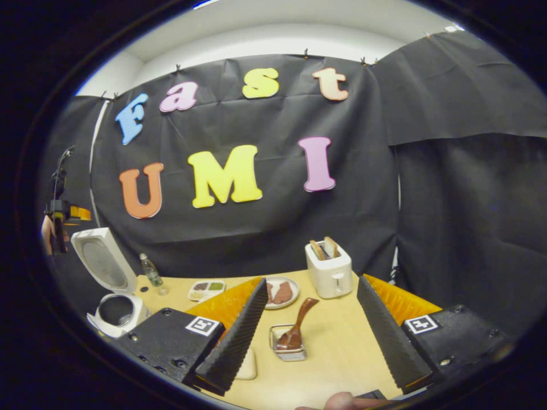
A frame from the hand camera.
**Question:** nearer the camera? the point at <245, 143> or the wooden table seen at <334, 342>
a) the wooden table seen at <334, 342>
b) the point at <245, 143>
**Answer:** a

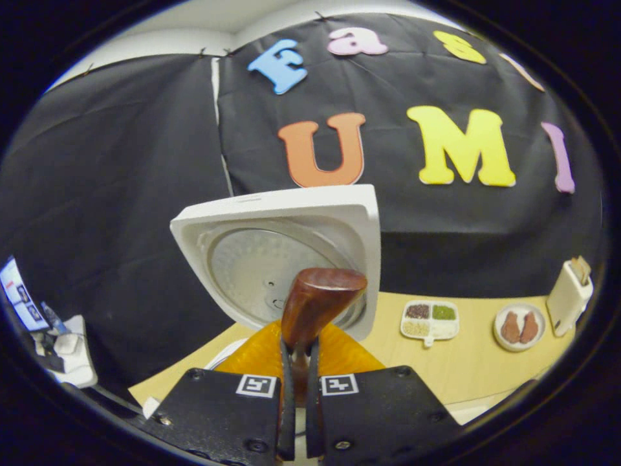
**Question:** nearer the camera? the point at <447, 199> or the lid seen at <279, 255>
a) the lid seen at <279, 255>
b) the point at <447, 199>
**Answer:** a

